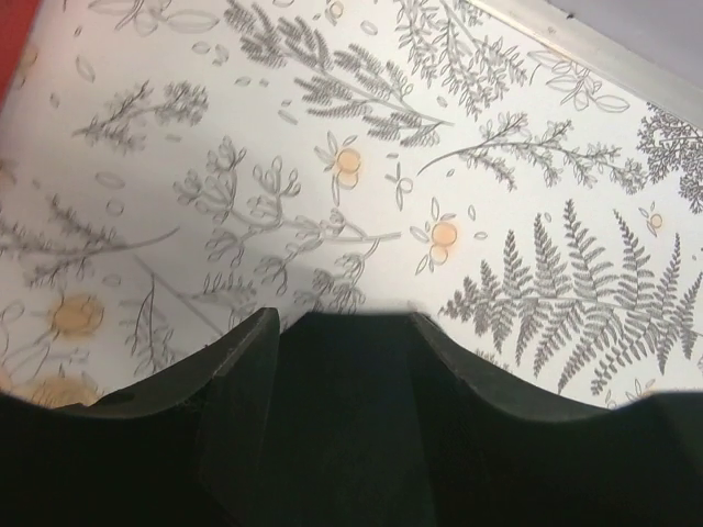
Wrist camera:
* **the spot at pixel column 601, row 249 range from camera:** 22.6 cm
* **nearer to lens (the spot at pixel column 388, row 118 / the spot at pixel column 178, row 483):** The spot at pixel column 178, row 483
* **the spot at pixel column 562, row 288 depth:** 22.3 cm
* **depth reading for the spot at pixel column 313, row 201:** 19.5 cm
* **estimated depth of the spot at pixel column 294, row 485:** 20.1 cm
* **depth reading for the spot at pixel column 483, row 184:** 21.1 cm
